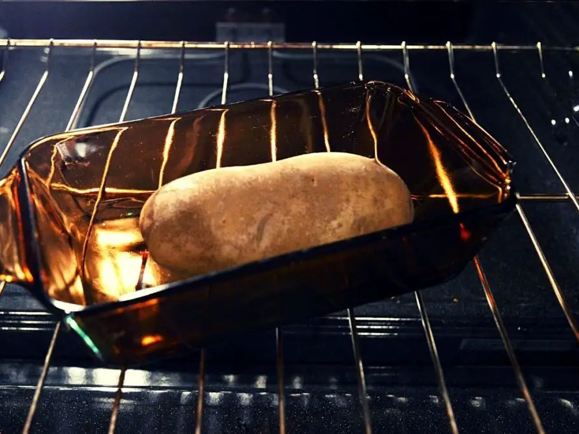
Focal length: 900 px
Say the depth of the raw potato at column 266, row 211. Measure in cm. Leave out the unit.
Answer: 43.3
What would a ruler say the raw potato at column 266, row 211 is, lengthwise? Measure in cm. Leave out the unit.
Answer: 13.0
